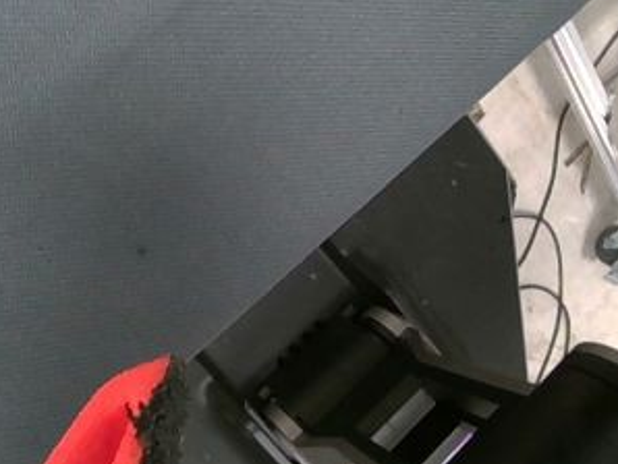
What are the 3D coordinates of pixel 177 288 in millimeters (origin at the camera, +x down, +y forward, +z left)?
(12, 176, 28)

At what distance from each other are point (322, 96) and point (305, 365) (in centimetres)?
70.8

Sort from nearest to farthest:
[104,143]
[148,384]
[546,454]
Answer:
[148,384] < [104,143] < [546,454]

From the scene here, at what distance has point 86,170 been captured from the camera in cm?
16.3

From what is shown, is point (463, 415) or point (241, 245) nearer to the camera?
point (241, 245)

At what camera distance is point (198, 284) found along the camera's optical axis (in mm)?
178

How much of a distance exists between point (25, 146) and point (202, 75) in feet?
0.126

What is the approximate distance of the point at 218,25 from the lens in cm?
17.0

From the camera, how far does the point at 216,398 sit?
86.5 centimetres

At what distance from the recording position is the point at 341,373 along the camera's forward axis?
837mm

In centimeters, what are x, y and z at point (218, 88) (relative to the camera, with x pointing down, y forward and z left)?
(-3.1, 17.2, 1.9)

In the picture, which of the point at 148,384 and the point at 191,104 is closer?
the point at 148,384

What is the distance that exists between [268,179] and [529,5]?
8.2 centimetres

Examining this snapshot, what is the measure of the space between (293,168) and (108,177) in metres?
0.041

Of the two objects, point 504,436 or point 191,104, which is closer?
point 191,104

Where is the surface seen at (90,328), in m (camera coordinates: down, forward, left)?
(0.020, 0.169, 0.045)

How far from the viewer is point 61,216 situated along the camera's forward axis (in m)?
0.163

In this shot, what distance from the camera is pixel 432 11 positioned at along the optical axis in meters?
0.191

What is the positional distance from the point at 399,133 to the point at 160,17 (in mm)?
63

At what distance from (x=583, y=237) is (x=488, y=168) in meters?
0.570

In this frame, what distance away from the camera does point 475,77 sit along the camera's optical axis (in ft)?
0.655

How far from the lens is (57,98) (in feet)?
0.520

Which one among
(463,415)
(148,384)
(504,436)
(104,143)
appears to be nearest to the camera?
(148,384)
